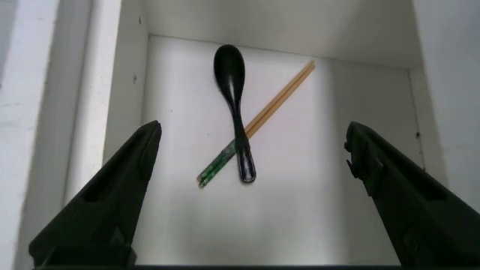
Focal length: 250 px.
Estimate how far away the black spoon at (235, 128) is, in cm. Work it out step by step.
Real size ≈ 17.0 cm
Opposite edges: (226, 45), (241, 180)
Size in the image = √((241 − 226)² + (180 − 45)²) = 136 px
Depth = focal length × real size / size in the image = 250 × 17.0 / 136 = 31.2 cm
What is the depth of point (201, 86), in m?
0.31
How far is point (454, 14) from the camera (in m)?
0.15
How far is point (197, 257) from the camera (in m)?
0.27
